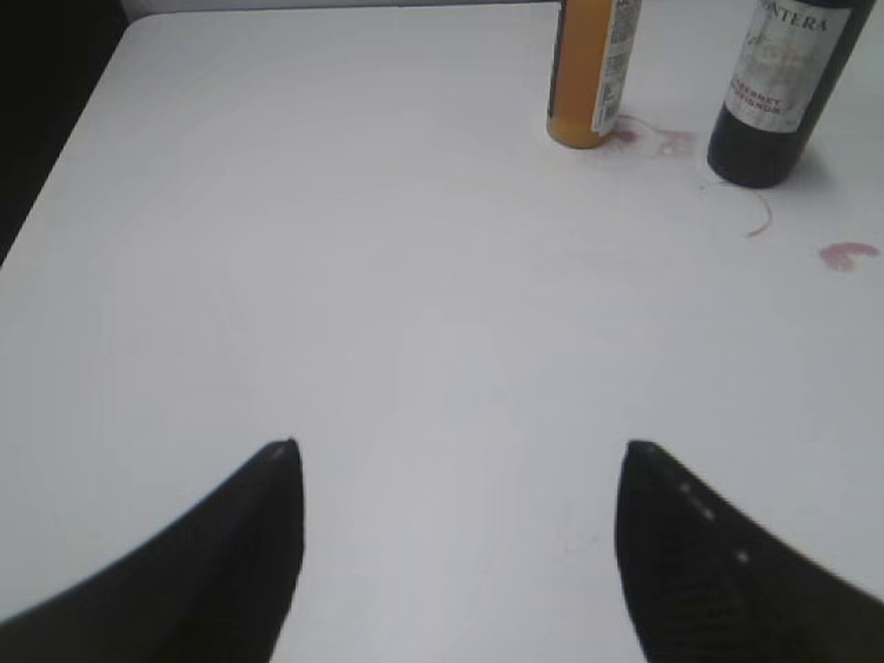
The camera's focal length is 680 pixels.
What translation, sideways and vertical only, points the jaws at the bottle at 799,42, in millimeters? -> 194 millimeters right, 80 millimeters up
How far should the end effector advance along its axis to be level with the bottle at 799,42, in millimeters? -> 312 millimeters
